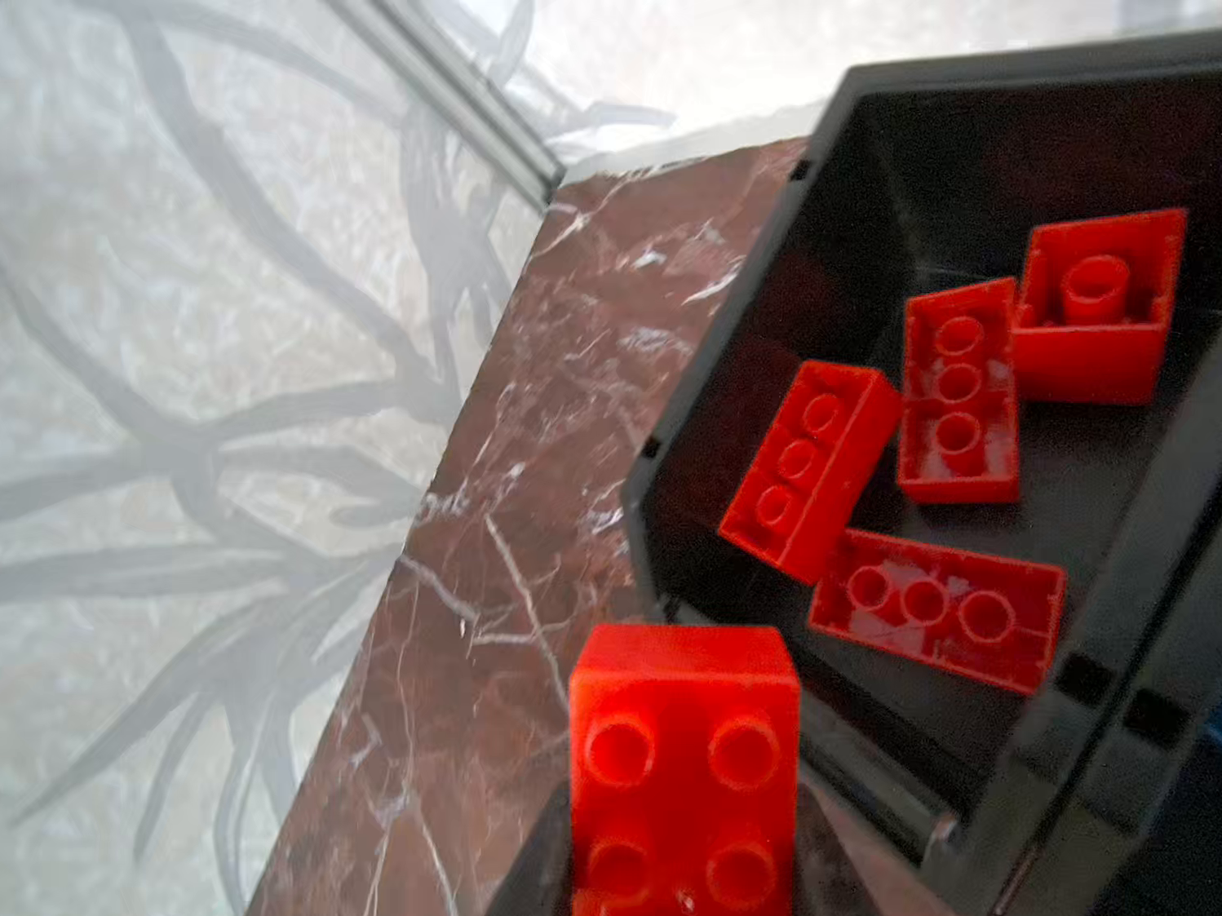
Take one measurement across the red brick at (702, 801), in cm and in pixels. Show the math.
True size ≈ 3.1 cm
Edge pixels: (571, 801), (795, 801)
Size in the image = 795 - 571 = 224 px
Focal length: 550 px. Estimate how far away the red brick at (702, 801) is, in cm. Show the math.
Distance = focal length · true size / size in the image = 550 · 3.1 / 224 = 7.6 cm
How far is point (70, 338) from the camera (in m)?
0.299
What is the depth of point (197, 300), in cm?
33.3
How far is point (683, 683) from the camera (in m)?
0.075
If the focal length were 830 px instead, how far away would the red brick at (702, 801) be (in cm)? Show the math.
Distance = focal length · true size / size in the image = 830 · 3.1 / 224 = 11.5 cm
